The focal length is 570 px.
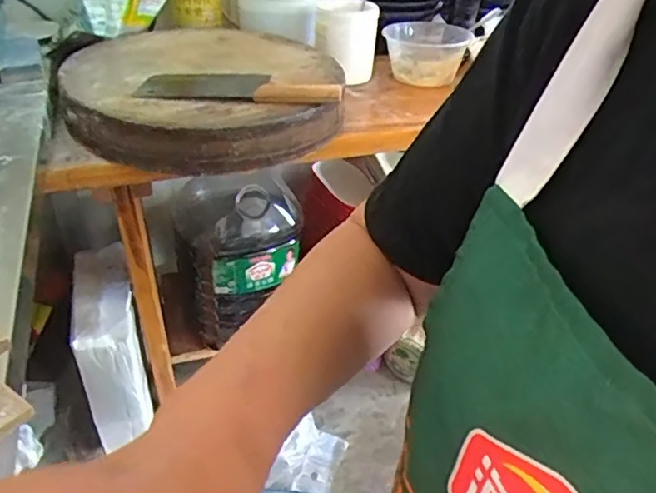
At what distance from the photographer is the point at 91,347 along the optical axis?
2.862 ft

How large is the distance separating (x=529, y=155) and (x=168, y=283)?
1284 mm

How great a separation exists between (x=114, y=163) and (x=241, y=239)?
0.39 m

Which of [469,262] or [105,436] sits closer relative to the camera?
[469,262]

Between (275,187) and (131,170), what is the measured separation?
520mm

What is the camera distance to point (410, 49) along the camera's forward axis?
3.603 ft

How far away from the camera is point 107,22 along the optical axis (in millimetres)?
955

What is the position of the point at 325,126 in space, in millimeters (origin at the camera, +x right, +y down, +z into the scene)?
(-3, -181, 859)

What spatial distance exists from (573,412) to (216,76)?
816 millimetres

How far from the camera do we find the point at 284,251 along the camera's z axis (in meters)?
1.17

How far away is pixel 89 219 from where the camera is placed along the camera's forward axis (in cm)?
121.5

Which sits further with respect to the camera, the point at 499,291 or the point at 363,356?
the point at 363,356

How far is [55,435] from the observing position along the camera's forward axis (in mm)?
997

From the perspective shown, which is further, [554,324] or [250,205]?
[250,205]

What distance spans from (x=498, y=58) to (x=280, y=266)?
94.5 centimetres

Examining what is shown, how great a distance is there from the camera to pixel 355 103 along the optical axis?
1031 mm

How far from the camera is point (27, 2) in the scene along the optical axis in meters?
0.94

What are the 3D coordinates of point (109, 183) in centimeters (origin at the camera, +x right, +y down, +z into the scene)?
(-30.9, -8.9, 80.8)

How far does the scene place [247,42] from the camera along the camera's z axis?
1.02 meters

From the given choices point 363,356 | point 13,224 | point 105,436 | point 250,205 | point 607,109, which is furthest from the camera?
point 250,205

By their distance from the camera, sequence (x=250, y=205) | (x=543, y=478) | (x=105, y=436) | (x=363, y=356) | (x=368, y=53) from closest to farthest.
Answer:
(x=543, y=478)
(x=363, y=356)
(x=105, y=436)
(x=368, y=53)
(x=250, y=205)

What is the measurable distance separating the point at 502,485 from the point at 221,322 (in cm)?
107.1

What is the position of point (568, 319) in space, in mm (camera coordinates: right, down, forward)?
(72, 22, 171)
